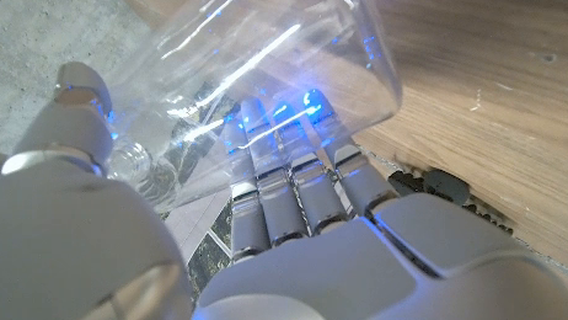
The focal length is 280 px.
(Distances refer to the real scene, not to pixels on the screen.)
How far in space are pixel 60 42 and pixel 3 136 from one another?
244 mm

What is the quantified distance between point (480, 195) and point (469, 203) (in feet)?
0.046

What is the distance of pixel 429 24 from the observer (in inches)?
5.19

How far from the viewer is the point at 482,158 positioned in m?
0.188

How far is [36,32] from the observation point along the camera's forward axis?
617 millimetres

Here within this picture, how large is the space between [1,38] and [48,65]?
84 mm

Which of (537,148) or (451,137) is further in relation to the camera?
(451,137)

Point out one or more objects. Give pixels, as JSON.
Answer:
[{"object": "spray bottle", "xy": [262, 54]}]

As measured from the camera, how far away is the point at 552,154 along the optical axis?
14.5 cm

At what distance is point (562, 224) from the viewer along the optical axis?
18.8cm

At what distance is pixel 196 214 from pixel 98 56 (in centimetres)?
45.6

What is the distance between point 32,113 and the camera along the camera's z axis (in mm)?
667

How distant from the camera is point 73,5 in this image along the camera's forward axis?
64.3cm

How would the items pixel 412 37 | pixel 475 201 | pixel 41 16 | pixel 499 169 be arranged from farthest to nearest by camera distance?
pixel 41 16 > pixel 475 201 > pixel 499 169 > pixel 412 37

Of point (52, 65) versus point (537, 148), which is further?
point (52, 65)

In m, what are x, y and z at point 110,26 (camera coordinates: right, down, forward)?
(-0.443, -0.311, 0.707)

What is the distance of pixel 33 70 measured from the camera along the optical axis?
638 mm

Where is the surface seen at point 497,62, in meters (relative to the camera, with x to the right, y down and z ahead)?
(0.094, -0.039, 0.123)
